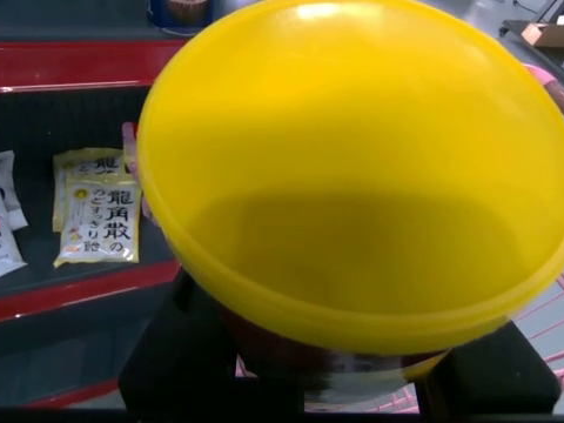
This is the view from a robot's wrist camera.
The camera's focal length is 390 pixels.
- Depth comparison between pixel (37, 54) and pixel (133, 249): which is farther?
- Pixel (133, 249) is deeper.
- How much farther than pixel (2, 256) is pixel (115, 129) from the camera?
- By about 0.165 meters.
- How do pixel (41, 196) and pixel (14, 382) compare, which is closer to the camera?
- Pixel (41, 196) is in front.
